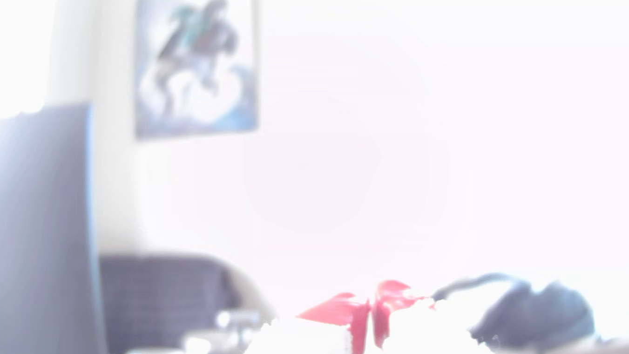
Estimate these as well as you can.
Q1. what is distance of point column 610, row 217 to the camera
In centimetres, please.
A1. Roughly 102.8 centimetres

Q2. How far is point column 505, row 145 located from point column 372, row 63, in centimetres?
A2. Roughly 30.4 centimetres

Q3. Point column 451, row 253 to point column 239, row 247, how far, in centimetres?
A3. Roughly 38.7 centimetres

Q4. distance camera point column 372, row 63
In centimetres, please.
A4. Roughly 109.3 centimetres

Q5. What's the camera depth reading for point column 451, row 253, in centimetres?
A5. Roughly 102.5 centimetres

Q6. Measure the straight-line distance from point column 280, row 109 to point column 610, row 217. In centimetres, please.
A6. Roughly 69.6 centimetres

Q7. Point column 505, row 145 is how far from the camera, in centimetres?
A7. Roughly 106.0 centimetres

